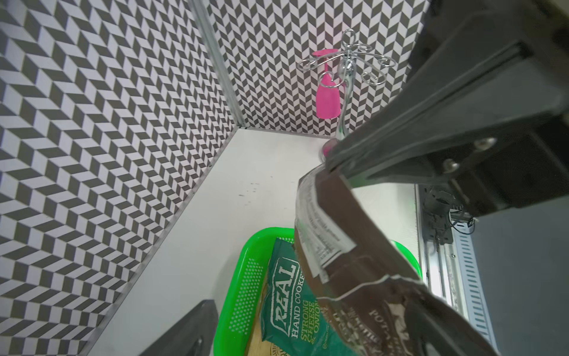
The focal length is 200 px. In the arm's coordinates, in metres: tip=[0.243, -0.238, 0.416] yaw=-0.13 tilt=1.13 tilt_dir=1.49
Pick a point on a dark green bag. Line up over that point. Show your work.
Dark green bag: pixel (295, 327)
Going straight down, the gripper lands at: (317, 339)
Error right in the picture ≈ -0.036 m
Error up in the picture ≈ 0.015 m
Picture right, in the arm's axes = (cos(yaw), sin(yaw)) = (cos(-0.13), sin(-0.13)) = (0.992, -0.130)
Picture up, in the arm's axes = (-sin(yaw), cos(yaw)) = (0.130, 0.992)
Move = error right * picture right + error up * picture up = -0.036 * (0.992, -0.130) + 0.015 * (0.130, 0.992) = (-0.034, 0.020) m
Target = tip + move = (0.243, -0.238) + (-0.034, 0.020) = (0.209, -0.218) m
Distance to move = sqrt((-0.034)^2 + 0.020^2) = 0.039 m
Lined up already (within 0.02 m)? 0.039 >= 0.02, so no
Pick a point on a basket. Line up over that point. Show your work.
Basket: pixel (244, 293)
Going straight down, the gripper lands at: (317, 339)
Error right in the picture ≈ -0.147 m
Error up in the picture ≈ 0.073 m
Picture right, in the arm's axes = (cos(yaw), sin(yaw)) = (cos(-0.13), sin(-0.13)) = (0.992, -0.130)
Picture up, in the arm's axes = (-sin(yaw), cos(yaw)) = (0.130, 0.992)
Move = error right * picture right + error up * picture up = -0.147 * (0.992, -0.130) + 0.073 * (0.130, 0.992) = (-0.136, 0.092) m
Target = tip + move = (0.243, -0.238) + (-0.136, 0.092) = (0.107, -0.146) m
Distance to move = sqrt((-0.136)^2 + 0.092^2) = 0.164 m
Lined up already (within 0.02 m)? 0.164 >= 0.02, so no
